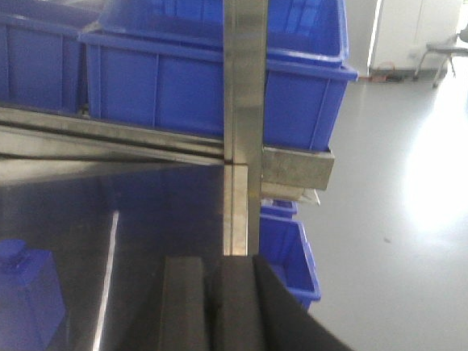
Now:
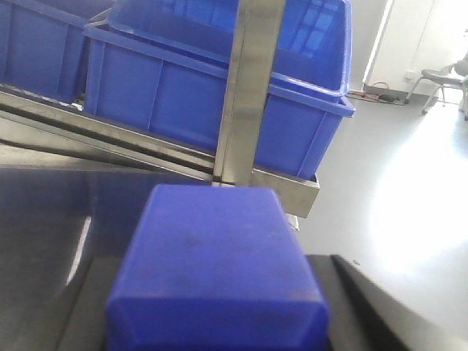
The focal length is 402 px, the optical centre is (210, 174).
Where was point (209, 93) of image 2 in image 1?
[208, 79]
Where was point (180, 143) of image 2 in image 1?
[187, 133]
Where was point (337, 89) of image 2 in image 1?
[337, 55]
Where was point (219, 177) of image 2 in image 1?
[231, 160]
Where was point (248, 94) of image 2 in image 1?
[246, 70]
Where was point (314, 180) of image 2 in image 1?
[327, 150]
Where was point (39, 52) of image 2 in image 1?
[38, 67]
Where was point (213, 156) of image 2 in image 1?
[221, 141]
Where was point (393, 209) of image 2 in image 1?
[418, 184]
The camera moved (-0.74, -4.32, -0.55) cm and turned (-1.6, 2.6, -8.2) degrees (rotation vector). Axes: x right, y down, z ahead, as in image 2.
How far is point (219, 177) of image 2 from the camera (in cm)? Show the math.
In image 1: (231, 160)
Lens distortion: small
Corrected for the turn = (231, 160) rotated by (1.6, -2.6, 8.2) degrees = (215, 151)
Parallax in y = 151 - 177 = -26 px
Pixels from centre = 151 - 174 = -23 px
Depth = (focal length * move down - pixels from centre * move ahead) / parallax = (402 * (-4.32) - (-23) * (-0.55)) / (-26) = (-1736.64 - 12.65) / (-26) = -1749.29 / (-26) = 67.3 cm
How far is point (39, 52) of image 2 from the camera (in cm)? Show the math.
In image 1: (38, 67)
Lens distortion: small
Corrected for the turn = (38, 67) rotated by (1.6, -2.6, 8.2) degrees = (33, 27)
Parallax in y = 27 - 52 = -25 px
Pixels from centre = 27 - 174 = -147 px
Depth = (focal length * move down - pixels from centre * move ahead) / parallax = (402 * (-4.32) - (-147) * (-0.55)) / (-25) = (-1736.64 - 80.85) / (-25) = -1817.49 / (-25) = 72.7 cm
